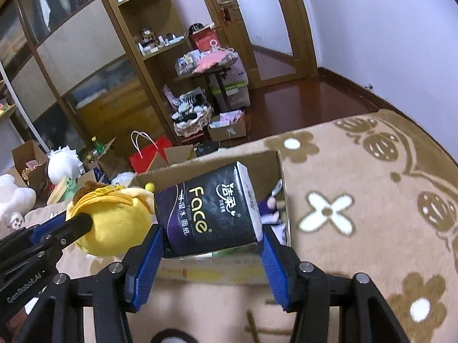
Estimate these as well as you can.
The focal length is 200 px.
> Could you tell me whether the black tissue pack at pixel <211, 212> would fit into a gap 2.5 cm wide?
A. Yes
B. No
B.
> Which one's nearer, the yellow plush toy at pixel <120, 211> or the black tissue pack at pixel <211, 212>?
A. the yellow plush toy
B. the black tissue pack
B.
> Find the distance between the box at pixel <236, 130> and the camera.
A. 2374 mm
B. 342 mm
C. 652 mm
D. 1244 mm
D.
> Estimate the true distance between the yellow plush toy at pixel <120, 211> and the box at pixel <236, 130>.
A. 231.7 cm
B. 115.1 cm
B.
